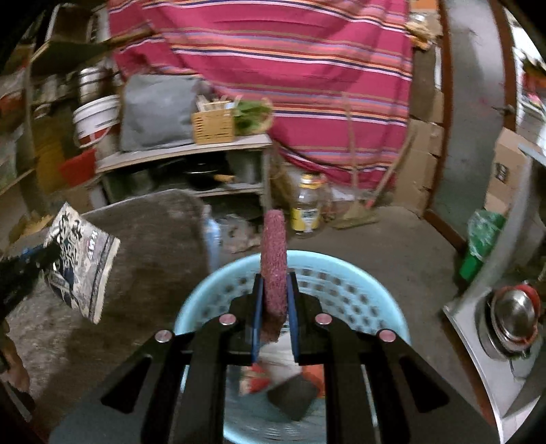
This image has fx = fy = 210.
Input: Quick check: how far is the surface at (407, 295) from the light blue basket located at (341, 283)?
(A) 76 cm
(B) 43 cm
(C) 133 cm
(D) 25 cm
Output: A
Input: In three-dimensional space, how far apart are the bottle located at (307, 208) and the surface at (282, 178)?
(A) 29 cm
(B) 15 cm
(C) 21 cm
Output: C
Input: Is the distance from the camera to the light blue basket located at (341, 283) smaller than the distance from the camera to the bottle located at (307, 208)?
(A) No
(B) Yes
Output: B
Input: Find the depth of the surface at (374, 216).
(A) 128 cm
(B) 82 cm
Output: A
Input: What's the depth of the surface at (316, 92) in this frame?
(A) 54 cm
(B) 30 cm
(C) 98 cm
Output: C
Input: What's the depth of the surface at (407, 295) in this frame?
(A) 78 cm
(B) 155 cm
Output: A
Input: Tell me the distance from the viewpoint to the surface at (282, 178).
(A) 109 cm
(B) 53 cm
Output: A
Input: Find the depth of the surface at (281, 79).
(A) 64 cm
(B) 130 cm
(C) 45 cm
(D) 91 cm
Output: D
